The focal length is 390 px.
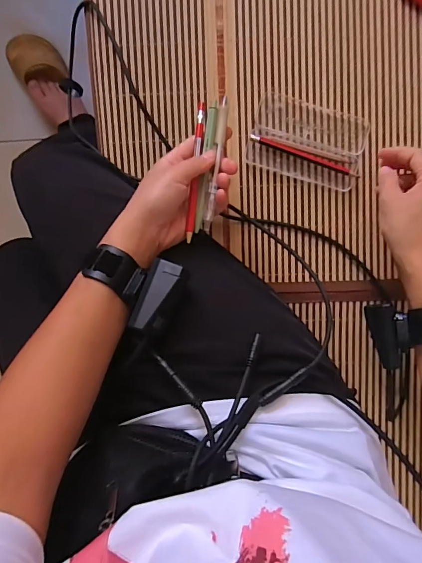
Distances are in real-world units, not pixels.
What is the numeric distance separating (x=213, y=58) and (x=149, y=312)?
0.325 meters

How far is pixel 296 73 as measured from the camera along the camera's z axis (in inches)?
18.66

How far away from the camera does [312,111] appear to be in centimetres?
47.4

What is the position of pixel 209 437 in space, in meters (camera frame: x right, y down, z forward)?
(-0.001, 0.132, 0.332)

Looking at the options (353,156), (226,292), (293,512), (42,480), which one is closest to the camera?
(293,512)

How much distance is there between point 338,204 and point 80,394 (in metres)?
0.359

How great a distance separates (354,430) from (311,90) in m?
0.387

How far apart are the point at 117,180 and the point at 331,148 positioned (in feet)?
0.864

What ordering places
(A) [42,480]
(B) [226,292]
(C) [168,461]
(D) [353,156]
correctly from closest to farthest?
(A) [42,480], (C) [168,461], (B) [226,292], (D) [353,156]

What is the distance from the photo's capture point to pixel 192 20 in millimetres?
471

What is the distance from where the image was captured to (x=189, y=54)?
47.5 centimetres

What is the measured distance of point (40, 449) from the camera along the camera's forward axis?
28.8 centimetres

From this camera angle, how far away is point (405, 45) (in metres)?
0.473

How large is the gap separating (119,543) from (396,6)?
61.3cm

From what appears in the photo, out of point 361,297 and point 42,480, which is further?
point 361,297

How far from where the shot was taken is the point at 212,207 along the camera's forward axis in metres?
0.412

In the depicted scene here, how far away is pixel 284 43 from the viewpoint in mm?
473

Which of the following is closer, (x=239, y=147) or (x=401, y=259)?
(x=401, y=259)

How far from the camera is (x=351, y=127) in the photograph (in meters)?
0.474

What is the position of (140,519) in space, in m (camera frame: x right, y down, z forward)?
(-0.046, 0.155, 0.255)

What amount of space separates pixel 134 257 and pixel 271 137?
0.235 metres

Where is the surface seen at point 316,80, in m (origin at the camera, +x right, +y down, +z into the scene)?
(0.128, -0.244, 0.476)
